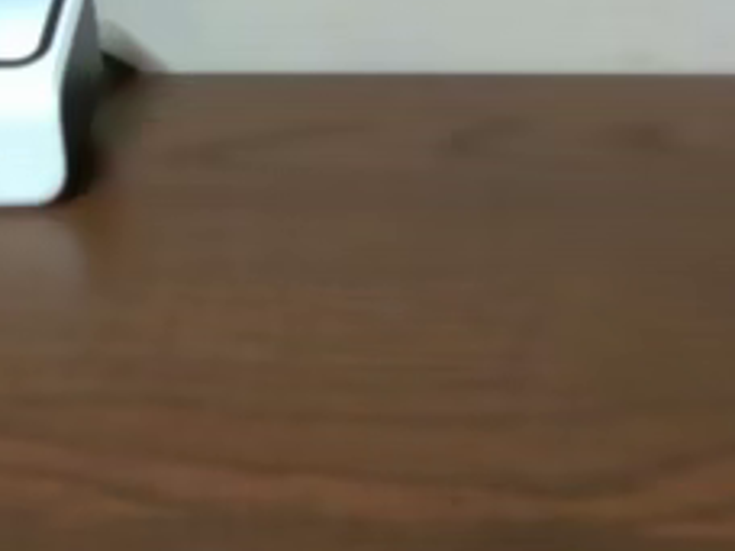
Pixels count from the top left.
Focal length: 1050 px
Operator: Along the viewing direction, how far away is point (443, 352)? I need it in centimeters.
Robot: Approximately 38.6cm.
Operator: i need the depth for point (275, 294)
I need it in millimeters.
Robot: Approximately 419mm.
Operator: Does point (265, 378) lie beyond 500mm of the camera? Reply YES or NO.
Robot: NO.
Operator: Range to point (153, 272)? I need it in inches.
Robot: Approximately 17.1in.
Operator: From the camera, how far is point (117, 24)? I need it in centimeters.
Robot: Approximately 59.9cm.
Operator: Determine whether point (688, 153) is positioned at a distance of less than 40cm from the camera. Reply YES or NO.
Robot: NO.
